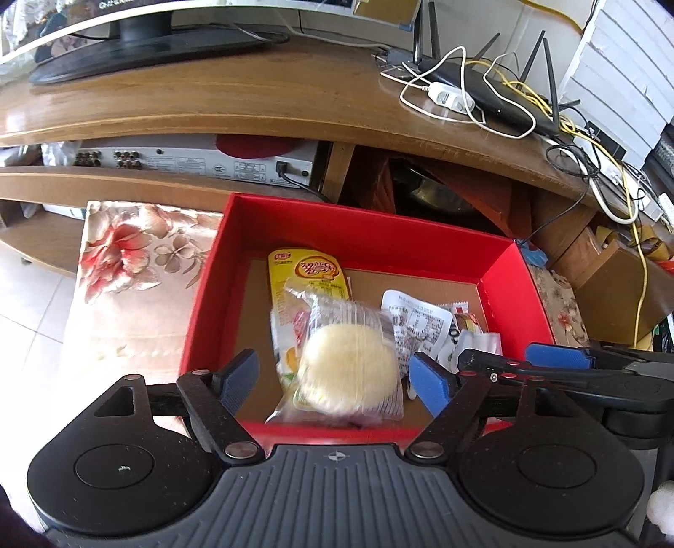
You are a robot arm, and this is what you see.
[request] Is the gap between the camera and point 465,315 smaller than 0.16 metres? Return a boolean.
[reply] false
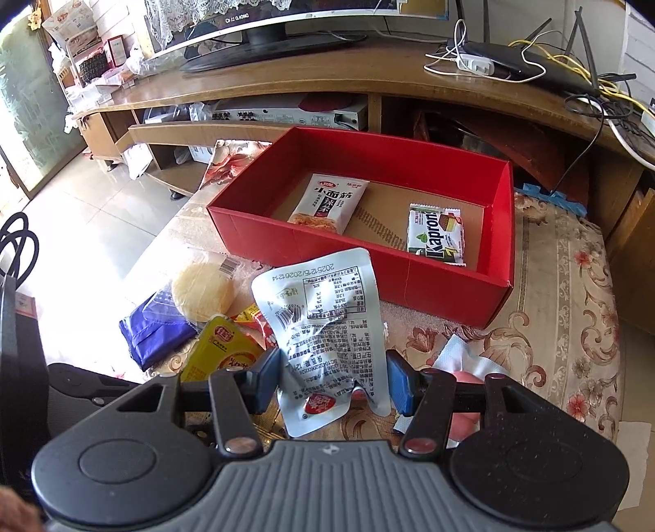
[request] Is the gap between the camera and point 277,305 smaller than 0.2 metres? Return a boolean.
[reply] true
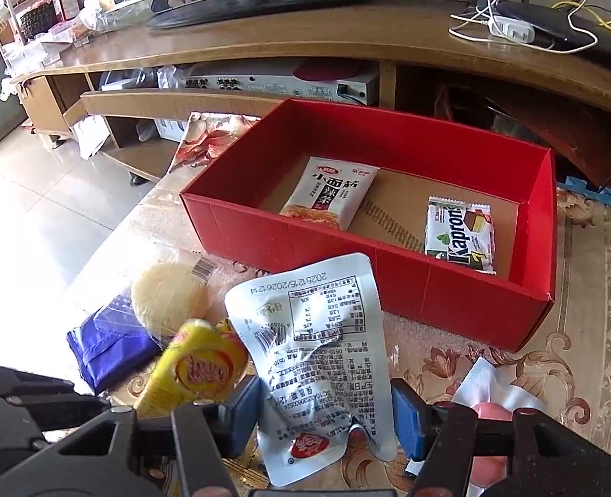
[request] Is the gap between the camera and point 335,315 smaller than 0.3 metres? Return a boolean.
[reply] true
